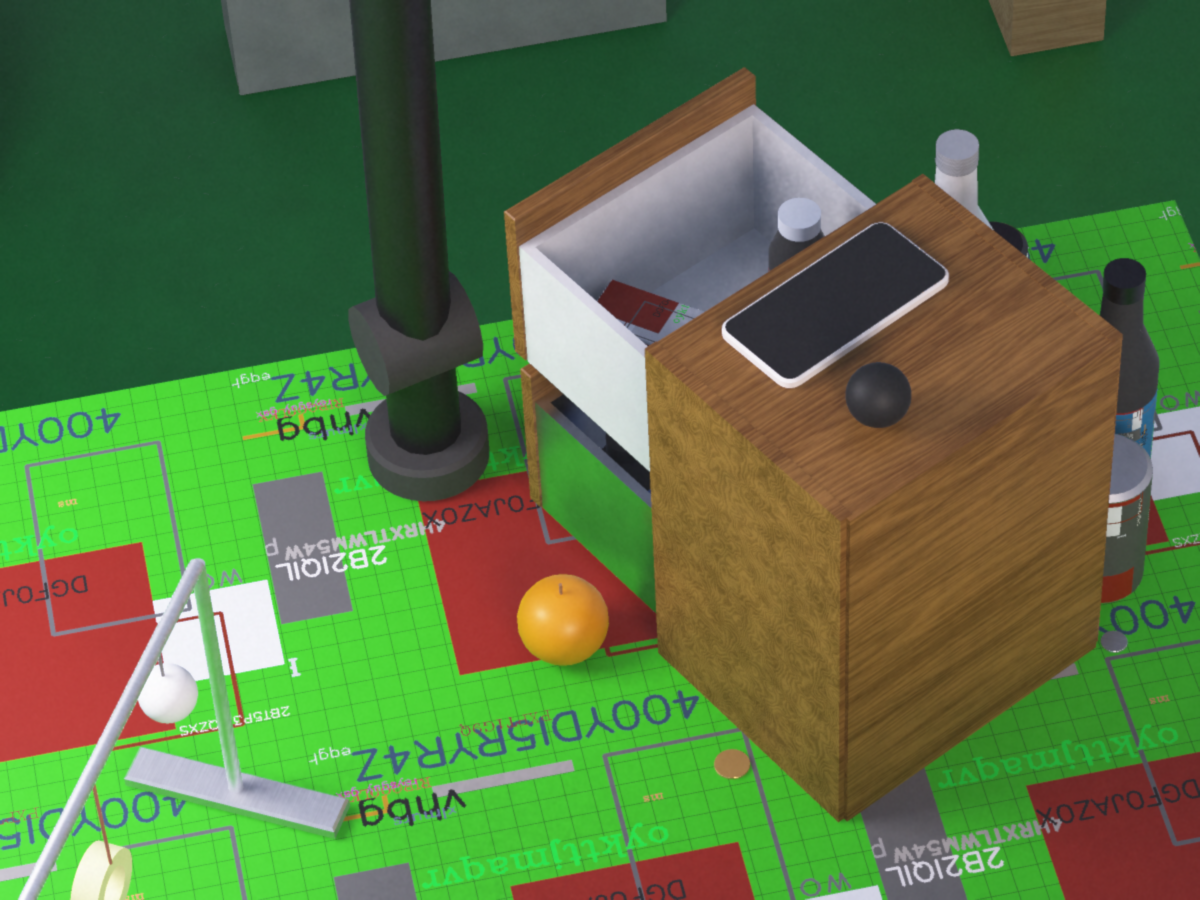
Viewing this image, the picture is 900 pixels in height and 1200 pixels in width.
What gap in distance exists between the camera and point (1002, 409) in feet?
9.128

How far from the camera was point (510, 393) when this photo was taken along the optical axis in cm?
324.9

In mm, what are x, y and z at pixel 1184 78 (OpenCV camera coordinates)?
(633, -402, 4582)

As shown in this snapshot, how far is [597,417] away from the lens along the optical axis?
2993mm

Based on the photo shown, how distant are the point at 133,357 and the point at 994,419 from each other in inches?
69.34

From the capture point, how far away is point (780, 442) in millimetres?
2771

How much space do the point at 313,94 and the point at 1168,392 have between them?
1618 millimetres

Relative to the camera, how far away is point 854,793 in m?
2.954

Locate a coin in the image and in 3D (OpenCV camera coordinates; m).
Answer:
(732, 764), at (0.094, 0.223, 3.007)

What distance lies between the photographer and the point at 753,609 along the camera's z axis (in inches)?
114.30

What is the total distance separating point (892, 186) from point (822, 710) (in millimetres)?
1667

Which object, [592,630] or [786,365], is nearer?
[786,365]

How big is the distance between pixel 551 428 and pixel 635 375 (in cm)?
17.8

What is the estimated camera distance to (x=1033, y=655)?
9.869 feet

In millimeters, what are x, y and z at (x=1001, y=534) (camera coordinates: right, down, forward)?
(272, 57, 2869)

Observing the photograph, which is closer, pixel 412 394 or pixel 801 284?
pixel 801 284

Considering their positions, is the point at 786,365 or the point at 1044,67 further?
the point at 1044,67

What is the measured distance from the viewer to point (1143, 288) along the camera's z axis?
2992 mm
